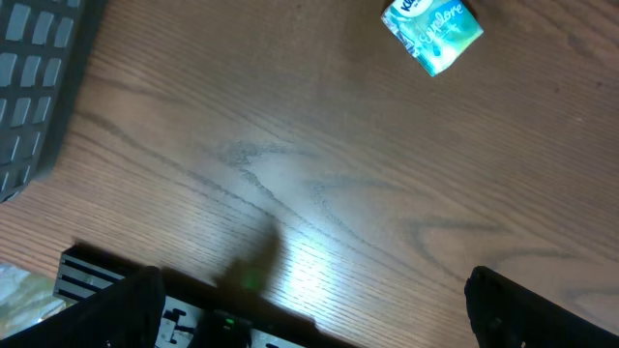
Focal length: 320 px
Lining the jaws up with the teal packet at pixel column 435, row 27 requires a translation of 4 inches right and 3 inches up.
The teal packet at pixel column 435, row 27 lies ahead of the gripper tips, along the gripper axis, by 9 inches.
